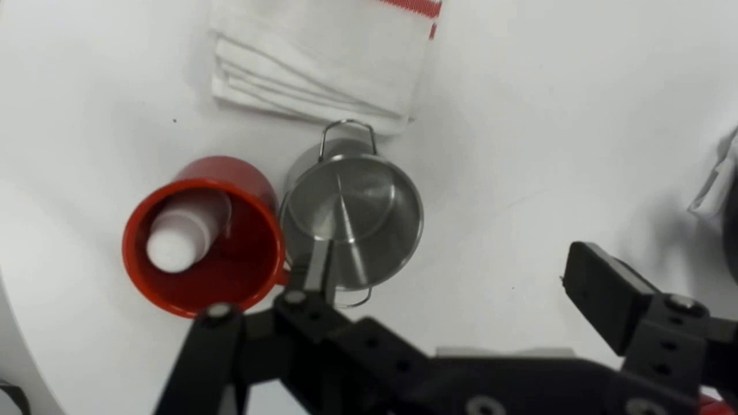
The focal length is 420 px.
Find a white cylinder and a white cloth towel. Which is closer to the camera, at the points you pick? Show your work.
White cylinder: at (191, 222), depth ≈ 23.3 cm
White cloth towel: at (319, 58), depth ≈ 29.2 cm
Compare the depths: 23.3 < 29.2
Closer to the camera: white cylinder
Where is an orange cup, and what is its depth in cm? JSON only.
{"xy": [234, 275], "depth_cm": 28.4}
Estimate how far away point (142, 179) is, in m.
0.311
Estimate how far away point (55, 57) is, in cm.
27.5
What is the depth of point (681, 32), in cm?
33.6
